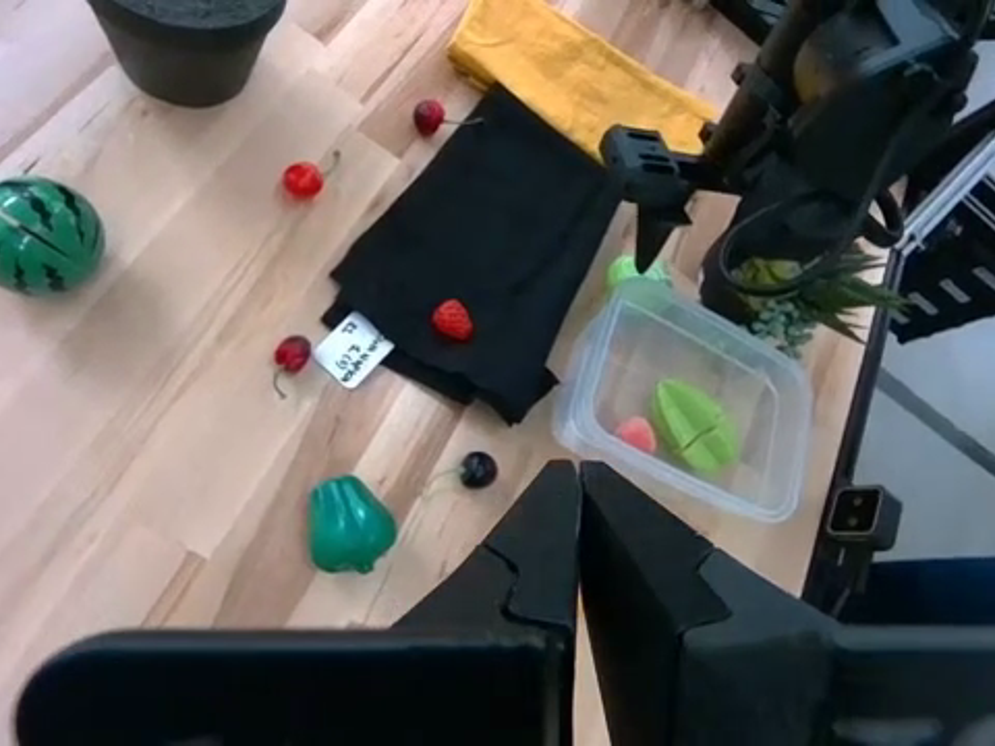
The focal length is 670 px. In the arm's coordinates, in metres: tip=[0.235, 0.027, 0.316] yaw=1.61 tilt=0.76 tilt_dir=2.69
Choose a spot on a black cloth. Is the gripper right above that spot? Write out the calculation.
Black cloth: pixel (488, 237)
Going straight down, the gripper lands at: (327, 561)
Offset right in the picture ≈ 0.099 m
Offset up in the picture ≈ 0.234 m
Picture right, in the arm's axes = (cos(yaw), sin(yaw)) = (cos(1.61), sin(1.61)) = (-0.039, 0.999)
Picture up, in the arm's axes = (-sin(yaw), cos(yaw)) = (-0.999, -0.039)
Move = offset right × picture right + offset up × picture up = 0.099 × (-0.039, 0.999) + 0.234 × (-0.999, -0.039) = (-0.238, 0.090) m
Target = tip + move = (0.235, 0.027) + (-0.238, 0.090) = (-0.003, 0.117) m
Distance to move = √((-0.238)² + 0.090²) = 0.254 m
Lined up (within 0.02 m)? 0.254 ≥ 0.02, so no
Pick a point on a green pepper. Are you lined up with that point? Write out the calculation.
Green pepper: pixel (353, 529)
Going straight down, the gripper lands at: (327, 561)
Offset right in the picture ≈ 0.012 m
Offset up in the picture ≈ 0.017 m
Picture right, in the arm's axes = (cos(yaw), sin(yaw)) = (cos(1.61), sin(1.61)) = (-0.039, 0.999)
Picture up, in the arm's axes = (-sin(yaw), cos(yaw)) = (-0.999, -0.039)
Move = offset right × picture right + offset up × picture up = 0.012 × (-0.039, 0.999) + 0.017 × (-0.999, -0.039) = (-0.017, 0.011) m
Target = tip + move = (0.235, 0.027) + (-0.017, 0.011) = (0.218, 0.038) m
Distance to move = √((-0.017)² + 0.011²) = 0.02025 m
Lined up (within 0.02 m)? 0.02025 ≥ 0.02, so no
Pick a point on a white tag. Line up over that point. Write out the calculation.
White tag: pixel (353, 349)
Going straight down, the gripper lands at: (327, 561)
Offset right in the picture ≈ 0.009 m
Offset up in the picture ≈ 0.136 m
Picture right, in the arm's axes = (cos(yaw), sin(yaw)) = (cos(1.61), sin(1.61)) = (-0.039, 0.999)
Picture up, in the arm's axes = (-sin(yaw), cos(yaw)) = (-0.999, -0.039)
Move = offset right × picture right + offset up × picture up = 0.009 × (-0.039, 0.999) + 0.136 × (-0.999, -0.039) = (-0.136, 0.004) m
Target = tip + move = (0.235, 0.027) + (-0.136, 0.004) = (0.099, 0.031) m
Distance to move = √((-0.136)² + 0.004²) = 0.136 m
Lined up before moving (within 0.02 m)? 0.136 ≥ 0.02, so no
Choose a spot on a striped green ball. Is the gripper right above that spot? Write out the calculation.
Striped green ball: pixel (32, 228)
Going straight down, the gripper lands at: (327, 561)
Offset right in the picture ≈ -0.162 m
Offset up in the picture ≈ 0.156 m
Picture right, in the arm's axes = (cos(yaw), sin(yaw)) = (cos(1.61), sin(1.61)) = (-0.039, 0.999)
Picture up, in the arm's axes = (-sin(yaw), cos(yaw)) = (-0.999, -0.039)
Move = offset right × picture right + offset up × picture up = -0.162 × (-0.039, 0.999) + 0.156 × (-0.999, -0.039) = (-0.150, -0.168) m
Target = tip + move = (0.235, 0.027) + (-0.150, -0.168) = (0.085, -0.141) m
Distance to move = √((-0.150)² + (-0.168)²) = 0.225 m
Lined up (within 0.02 m)? 0.225 ≥ 0.02, so no
